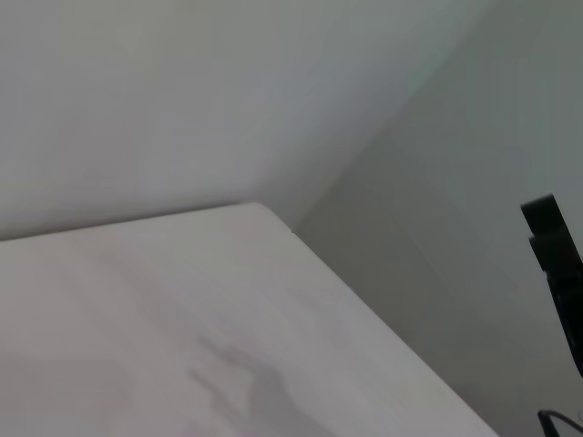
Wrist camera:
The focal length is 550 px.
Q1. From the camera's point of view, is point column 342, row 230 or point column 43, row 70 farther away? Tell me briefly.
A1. Point column 342, row 230, by depth.

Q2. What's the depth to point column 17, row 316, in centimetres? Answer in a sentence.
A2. Point column 17, row 316 sits about 36.7 centimeters away.

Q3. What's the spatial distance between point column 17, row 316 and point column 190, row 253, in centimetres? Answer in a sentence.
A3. That's roughly 20.8 centimeters.

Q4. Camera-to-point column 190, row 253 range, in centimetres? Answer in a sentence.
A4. I'd say 55.7 centimeters.

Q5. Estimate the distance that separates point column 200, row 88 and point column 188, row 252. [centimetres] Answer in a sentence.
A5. It comes to 17.1 centimeters.

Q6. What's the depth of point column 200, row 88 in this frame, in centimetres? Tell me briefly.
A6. Around 46.5 centimeters.

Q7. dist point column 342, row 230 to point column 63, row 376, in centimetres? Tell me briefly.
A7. Best guess: 68.6 centimeters.

